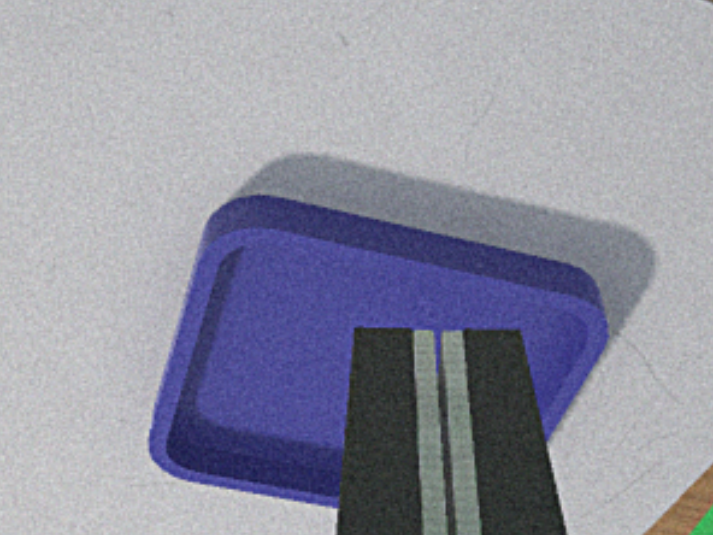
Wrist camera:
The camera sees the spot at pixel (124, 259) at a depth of 11.3 in.
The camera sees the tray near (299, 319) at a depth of 11.6 in.
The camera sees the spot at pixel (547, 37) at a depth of 9.6 in.
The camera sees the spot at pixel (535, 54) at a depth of 9.8 in.
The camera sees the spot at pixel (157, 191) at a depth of 10.7 in.
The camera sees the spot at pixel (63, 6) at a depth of 9.4 in.
